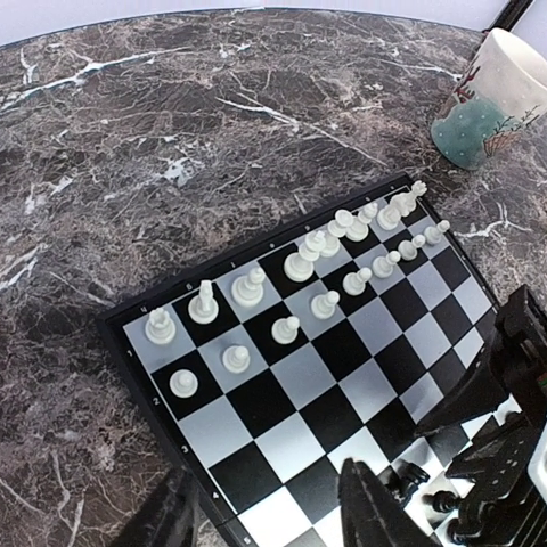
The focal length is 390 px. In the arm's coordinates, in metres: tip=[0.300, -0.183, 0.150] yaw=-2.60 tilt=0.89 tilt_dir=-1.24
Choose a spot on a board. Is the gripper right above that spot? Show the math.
Board: at (266, 435)
Where the gripper would land: (214, 463)
Error right in the picture: about 0.030 m
Error up in the picture: about 0.017 m
Picture right, in the arm's axes = (cos(yaw), sin(yaw)) = (cos(-2.60), sin(-2.60)) = (-0.857, -0.516)
Picture up, in the arm's axes = (-sin(yaw), cos(yaw)) = (0.516, -0.857)
Move = error right * picture right + error up * picture up = 0.030 * (-0.857, -0.516) + 0.017 * (0.516, -0.857) = (-0.017, -0.030) m
Target = tip + move = (0.300, -0.183) + (-0.017, -0.030) = (0.283, -0.213) m
Length of the move = sqrt((-0.017)^2 + (-0.030)^2) = 0.034 m
Lined up (within 0.02 m)? 0.034 >= 0.02, so no
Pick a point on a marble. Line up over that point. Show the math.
Marble: at (86, 162)
Where the gripper would land: (214, 463)
Error right in the picture: about -0.110 m
Error up in the picture: about 0.211 m
Picture right, in the arm's axes = (cos(yaw), sin(yaw)) = (cos(-2.60), sin(-2.60)) = (-0.857, -0.516)
Picture up, in the arm's axes = (-sin(yaw), cos(yaw)) = (0.516, -0.857)
Move = error right * picture right + error up * picture up = -0.110 * (-0.857, -0.516) + 0.211 * (0.516, -0.857) = (0.203, -0.124) m
Target = tip + move = (0.300, -0.183) + (0.203, -0.124) = (0.503, -0.307) m
Length of the move = sqrt(0.203^2 + (-0.124)^2) = 0.238 m
Lined up before moving (within 0.02 m)? 0.238 >= 0.02, so no
